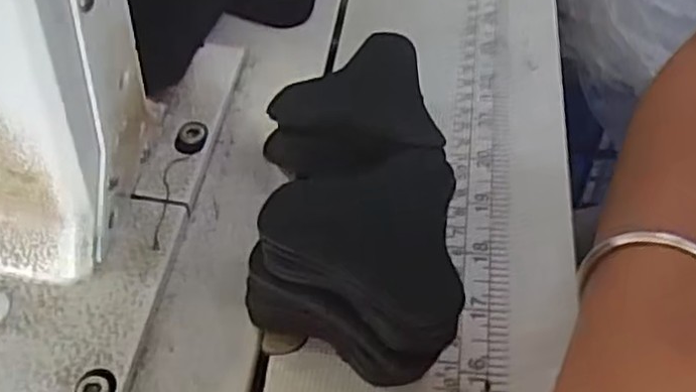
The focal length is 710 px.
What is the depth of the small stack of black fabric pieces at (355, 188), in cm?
27.0
